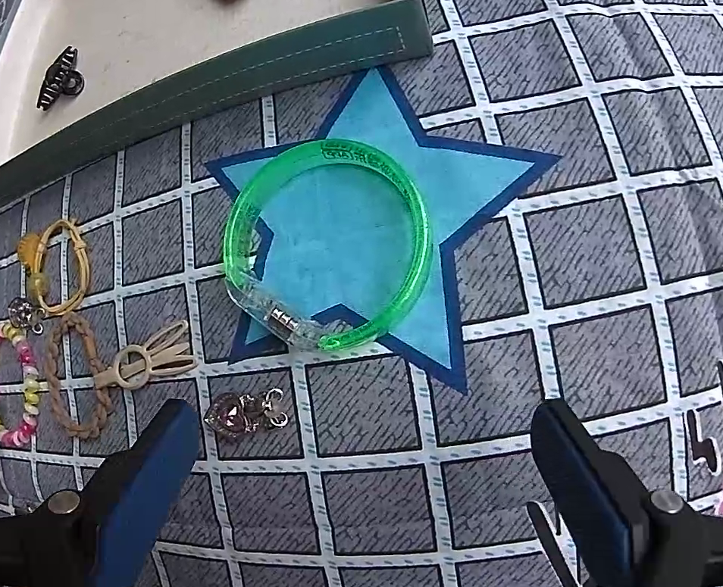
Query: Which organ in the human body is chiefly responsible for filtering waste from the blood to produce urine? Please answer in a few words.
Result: The kidneys.
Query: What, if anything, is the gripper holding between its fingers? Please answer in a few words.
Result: Nothing; the gripper is empty.
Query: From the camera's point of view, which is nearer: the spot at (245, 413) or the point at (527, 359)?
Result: The point at (527, 359)
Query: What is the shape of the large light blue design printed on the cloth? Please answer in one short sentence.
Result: The design is a five-pointed star.
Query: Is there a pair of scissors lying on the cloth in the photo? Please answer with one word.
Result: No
